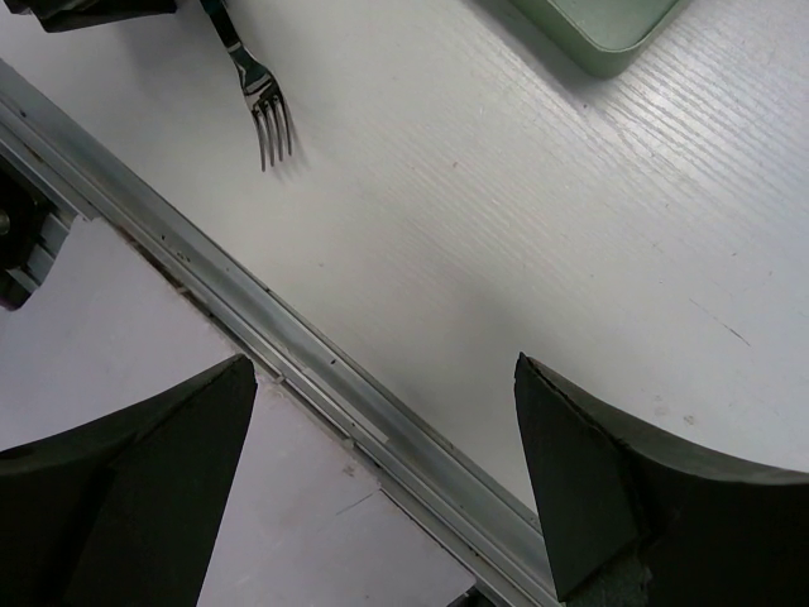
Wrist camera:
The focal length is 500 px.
Test item: indicate whether the green tray located at (585, 38) is located left or right of the gripper.
A) right
B) left
=> A
Gripper aimed at the fork located at (268, 106), within 4 centimetres?
A) No
B) Yes
=> A
Estimate depth: the fork located at (268, 106).
A) 29.4 centimetres
B) 53.6 centimetres
=> A
